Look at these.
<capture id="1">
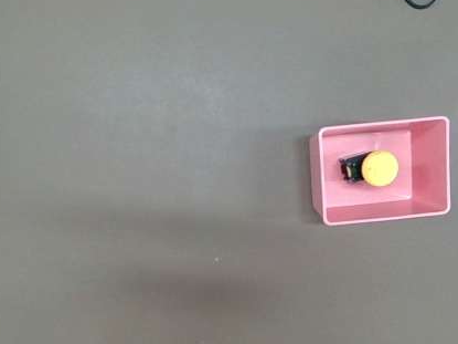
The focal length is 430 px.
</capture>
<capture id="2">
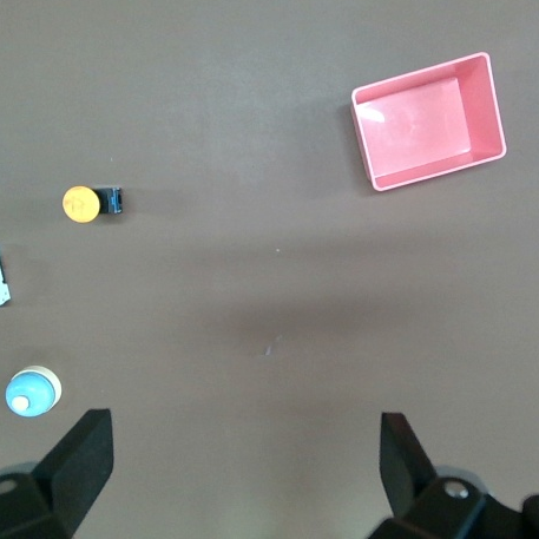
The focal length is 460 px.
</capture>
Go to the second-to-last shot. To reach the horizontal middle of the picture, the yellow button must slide left.
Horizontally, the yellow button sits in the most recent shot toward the left.
